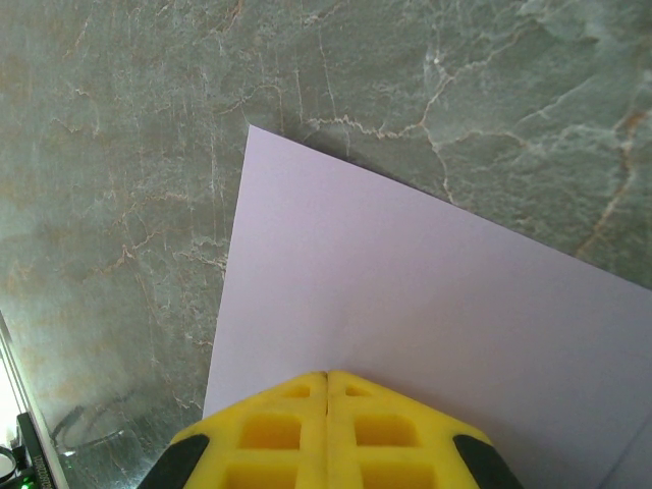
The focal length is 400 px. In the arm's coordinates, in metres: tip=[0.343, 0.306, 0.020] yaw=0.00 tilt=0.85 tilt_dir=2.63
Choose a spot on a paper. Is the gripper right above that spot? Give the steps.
Paper: pixel (359, 274)
Spot straight below the gripper: (339, 387)
Gap right in the picture: about 0.007 m
Gap up in the picture: about 0.028 m
Picture right, in the arm's axes = (cos(yaw), sin(yaw)) = (cos(0.00), sin(0.00)) = (1.000, 0.000)
Picture up, in the arm's axes = (-sin(yaw), cos(yaw)) = (0.000, 1.000)
Move = gap right * picture right + gap up * picture up = 0.007 * (1.000, 0.000) + 0.028 * (0.000, 1.000) = (0.007, 0.028) m
Target = tip + move = (0.343, 0.306) + (0.007, 0.028) = (0.350, 0.334) m
Distance to move = sqrt(0.007^2 + 0.028^2) = 0.029 m
Lined up (within 0.02 m)? 0.029 >= 0.02, so no
